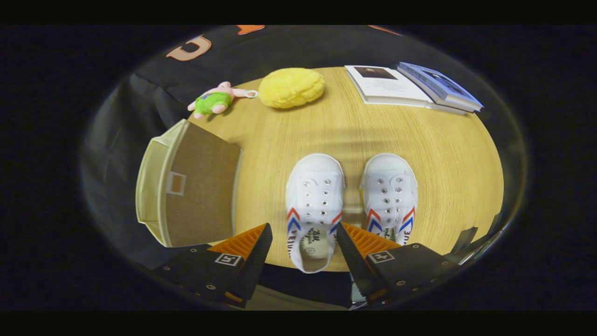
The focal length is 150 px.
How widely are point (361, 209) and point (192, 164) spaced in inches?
10.76

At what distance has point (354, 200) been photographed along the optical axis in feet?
0.755

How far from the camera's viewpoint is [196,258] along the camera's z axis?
0.203 feet

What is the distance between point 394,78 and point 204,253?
19.60 inches

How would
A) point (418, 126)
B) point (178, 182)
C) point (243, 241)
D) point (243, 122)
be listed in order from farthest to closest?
point (243, 122) > point (418, 126) > point (178, 182) > point (243, 241)

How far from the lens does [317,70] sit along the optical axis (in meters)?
0.354

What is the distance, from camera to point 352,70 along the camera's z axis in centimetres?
30.5

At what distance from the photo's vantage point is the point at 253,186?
28.8cm

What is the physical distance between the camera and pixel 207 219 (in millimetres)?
211

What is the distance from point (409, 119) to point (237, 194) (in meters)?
0.398

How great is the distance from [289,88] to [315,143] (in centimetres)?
13.4

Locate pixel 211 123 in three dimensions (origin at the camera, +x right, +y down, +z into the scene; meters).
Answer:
(-0.310, -0.197, 0.424)

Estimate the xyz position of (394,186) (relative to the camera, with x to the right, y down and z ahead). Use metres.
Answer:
(0.120, 0.019, 0.174)

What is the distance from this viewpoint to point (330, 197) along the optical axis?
0.191 m

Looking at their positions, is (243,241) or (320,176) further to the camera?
(320,176)

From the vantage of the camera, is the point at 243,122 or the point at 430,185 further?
the point at 243,122

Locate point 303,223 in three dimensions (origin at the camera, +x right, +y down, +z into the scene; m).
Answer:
(0.002, 0.072, 0.185)

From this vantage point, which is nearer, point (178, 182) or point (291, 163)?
point (178, 182)

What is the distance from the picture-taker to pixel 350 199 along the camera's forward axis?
0.762 feet

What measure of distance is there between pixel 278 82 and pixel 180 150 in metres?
0.223

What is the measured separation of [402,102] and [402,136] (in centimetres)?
10.6

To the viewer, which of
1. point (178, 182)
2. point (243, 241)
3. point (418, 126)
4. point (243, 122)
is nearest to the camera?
point (243, 241)

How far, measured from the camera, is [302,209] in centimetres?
19.3
